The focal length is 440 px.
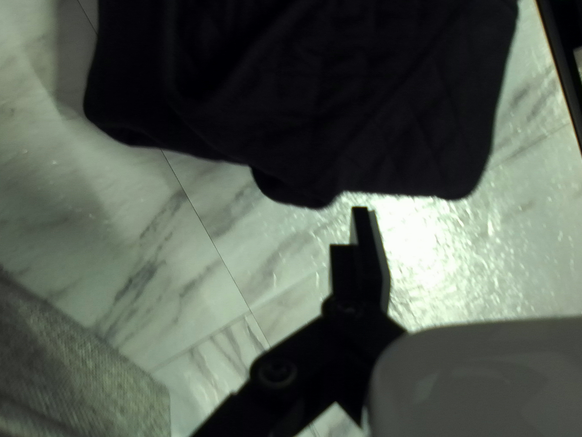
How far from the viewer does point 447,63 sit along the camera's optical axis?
22.4 centimetres

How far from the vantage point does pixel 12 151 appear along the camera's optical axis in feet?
0.839

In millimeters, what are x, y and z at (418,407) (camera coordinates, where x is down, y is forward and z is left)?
(28, 63, -19)

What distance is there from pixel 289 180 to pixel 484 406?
0.155 meters

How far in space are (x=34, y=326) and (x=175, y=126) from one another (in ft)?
0.393

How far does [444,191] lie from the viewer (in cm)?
25.3

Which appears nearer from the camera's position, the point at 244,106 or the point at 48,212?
the point at 244,106

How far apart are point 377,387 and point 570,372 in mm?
30

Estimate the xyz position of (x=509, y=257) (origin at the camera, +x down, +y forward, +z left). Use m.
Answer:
(0.033, 0.357, -0.184)

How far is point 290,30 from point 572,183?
0.303m

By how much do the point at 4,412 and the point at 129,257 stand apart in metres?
0.125

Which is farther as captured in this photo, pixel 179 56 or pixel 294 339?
pixel 179 56

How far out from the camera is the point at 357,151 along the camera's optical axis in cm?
21.6

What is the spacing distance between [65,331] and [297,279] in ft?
0.476

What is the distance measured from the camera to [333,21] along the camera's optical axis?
0.668ft

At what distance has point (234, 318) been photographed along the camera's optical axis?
298 millimetres

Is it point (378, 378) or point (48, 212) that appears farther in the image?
point (48, 212)

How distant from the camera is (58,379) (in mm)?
189

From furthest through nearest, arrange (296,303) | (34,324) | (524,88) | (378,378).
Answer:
(524,88) > (296,303) > (34,324) > (378,378)

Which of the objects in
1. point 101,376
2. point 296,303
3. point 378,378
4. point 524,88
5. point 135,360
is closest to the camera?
point 378,378

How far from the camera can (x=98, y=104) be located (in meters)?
0.232

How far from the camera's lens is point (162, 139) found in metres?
0.221

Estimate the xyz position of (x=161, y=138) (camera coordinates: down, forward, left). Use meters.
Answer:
(-0.039, 0.220, 0.064)
